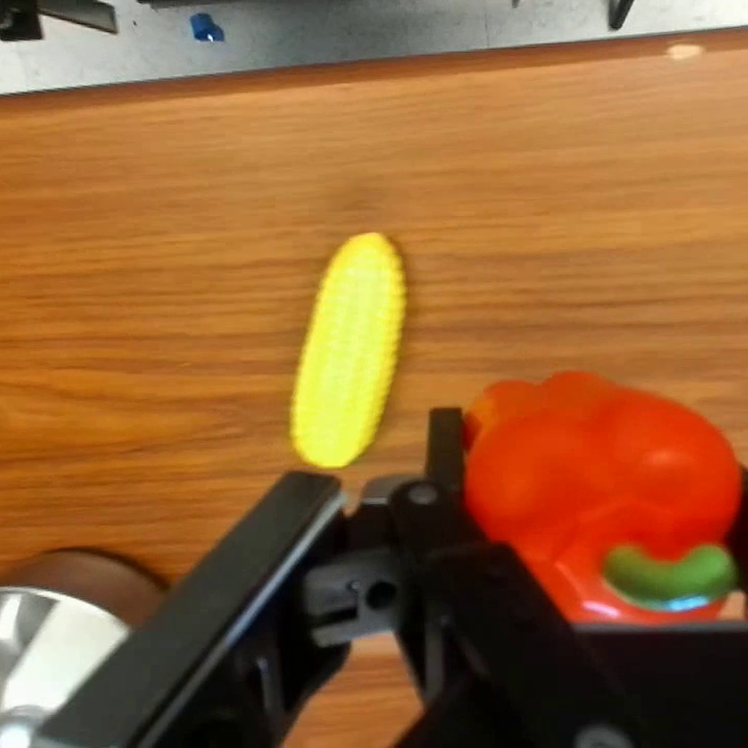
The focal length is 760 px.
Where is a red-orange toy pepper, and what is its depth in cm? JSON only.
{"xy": [602, 468], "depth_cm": 12.5}
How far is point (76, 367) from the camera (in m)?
0.307
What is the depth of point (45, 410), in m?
0.316
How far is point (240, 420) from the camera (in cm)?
31.2
